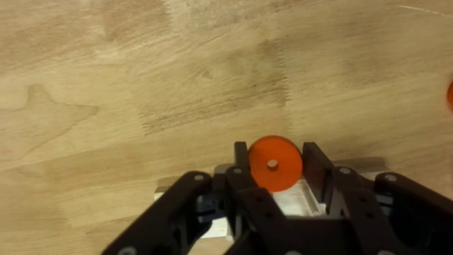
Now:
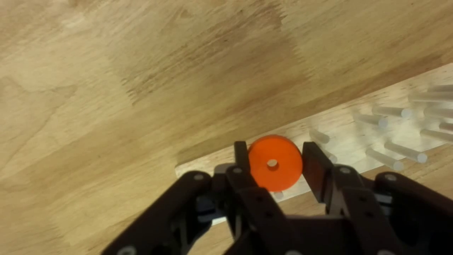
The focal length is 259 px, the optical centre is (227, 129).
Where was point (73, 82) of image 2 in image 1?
[96, 104]
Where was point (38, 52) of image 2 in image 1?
[69, 71]
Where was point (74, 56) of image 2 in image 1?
[102, 83]
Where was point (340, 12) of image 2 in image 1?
[335, 109]
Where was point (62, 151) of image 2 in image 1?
[77, 156]
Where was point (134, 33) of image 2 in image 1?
[158, 78]
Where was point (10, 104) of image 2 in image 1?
[37, 108]
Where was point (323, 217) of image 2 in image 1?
on the gripper
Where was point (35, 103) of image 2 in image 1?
[60, 113]
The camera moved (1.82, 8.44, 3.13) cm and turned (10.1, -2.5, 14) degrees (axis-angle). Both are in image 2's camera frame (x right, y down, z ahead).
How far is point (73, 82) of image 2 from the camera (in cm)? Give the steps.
In image 1: (96, 104)
Lens distortion: small
Corrected for the turn = (96, 104) rotated by (-10.1, 2.5, -14) degrees = (112, 180)
Parallax in y = 180 - 82 = 98 px
Pixels from centre = 180 - 129 = 51 px
Depth = (focal length × move down - pixels from centre × move ahead) / parallax = (259 × 8.44 - 51 × 3.13) / 98 = (2185.96 - 159.63) / 98 = 2026.33 / 98 = 20.7 cm
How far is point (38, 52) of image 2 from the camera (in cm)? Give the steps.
In image 1: (69, 71)
Lens distortion: small
Corrected for the turn = (69, 71) rotated by (-10.1, 2.5, -14) degrees = (82, 155)
Parallax in y = 155 - 52 = 103 px
Pixels from centre = 155 - 129 = 26 px
Depth = (focal length × move down - pixels from centre × move ahead) / parallax = (259 × 8.44 - 26 × 3.13) / 103 = (2185.96 - 81.38) / 103 = 2104.58 / 103 = 20.4 cm
